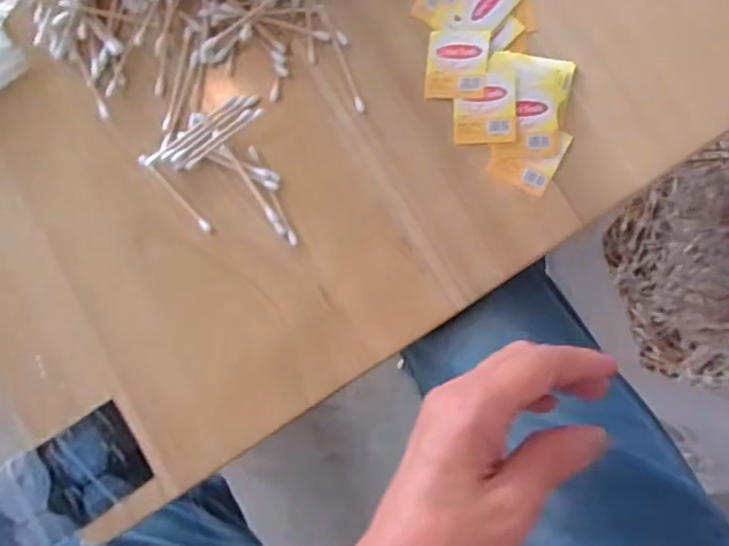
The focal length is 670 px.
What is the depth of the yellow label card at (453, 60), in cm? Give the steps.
Edges: (452, 30), (452, 100)
Actual size ≈ 4.4 cm
Size in the image = 100 - 30 = 70 px
Distance = focal length · actual size / size in the image = 670 · 4.4 / 70 = 42.1 cm
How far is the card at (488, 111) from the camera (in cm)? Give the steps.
Edges: (491, 67), (491, 144)
Actual size ≈ 4.8 cm
Size in the image = 144 - 67 = 77 px
Distance = focal length · actual size / size in the image = 670 · 4.8 / 77 = 41.8 cm
